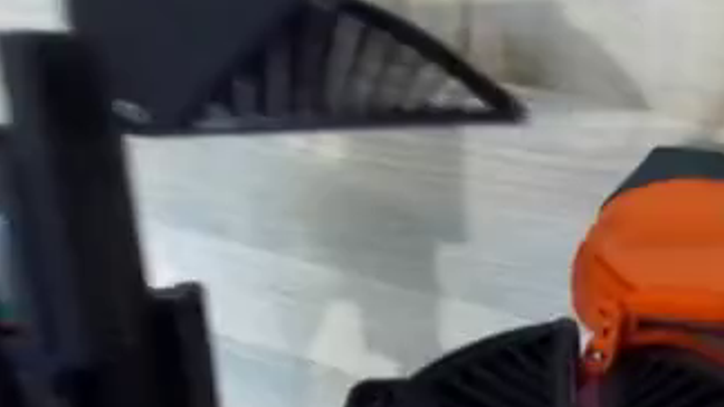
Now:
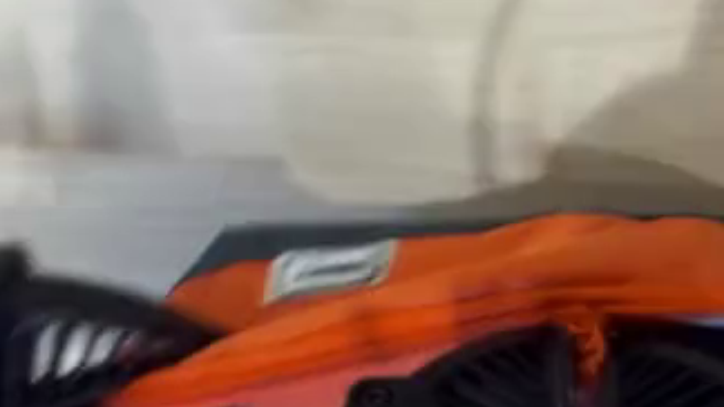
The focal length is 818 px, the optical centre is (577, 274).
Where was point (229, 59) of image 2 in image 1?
[672, 7]
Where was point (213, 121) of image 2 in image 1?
[639, 68]
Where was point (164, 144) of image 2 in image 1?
[582, 85]
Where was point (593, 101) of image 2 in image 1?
out of view
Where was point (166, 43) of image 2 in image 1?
out of view
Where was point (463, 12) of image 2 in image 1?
out of view
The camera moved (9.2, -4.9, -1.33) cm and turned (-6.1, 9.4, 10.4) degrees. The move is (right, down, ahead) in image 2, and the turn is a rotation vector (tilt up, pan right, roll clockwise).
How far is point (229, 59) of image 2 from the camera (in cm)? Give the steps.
Same point in image 1: (672, 7)
Lens distortion: small
With the camera's turn undone = (672, 7) rotated by (6.1, -9.4, -10.4) degrees = (479, -94)
Disparity in x = 479 - 229 = 250 px
Pixels from centre = 479 - 577 = -98 px
Depth = (focal length * move right - pixels from centre * move ahead) / disparity = (818 * 9.2 - (-98) * (-1.33)) / 250 = (7525.6 - 130.34) / 250 = 7395.26 / 250 = 29.6 cm
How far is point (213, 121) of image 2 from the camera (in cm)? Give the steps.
Same point in image 1: (639, 68)
Lens distortion: small
With the camera's turn undone = (639, 68) rotated by (6.1, -9.4, -10.4) degrees = (457, -24)
Disparity in x = 457 - 213 = 244 px
Pixels from centre = 457 - 577 = -120 px
Depth = (focal length * move right - pixels from centre * move ahead) / disparity = (818 * 9.2 - (-120) * (-1.33)) / 244 = (7525.6 - 159.6) / 244 = 7366 / 244 = 30.2 cm
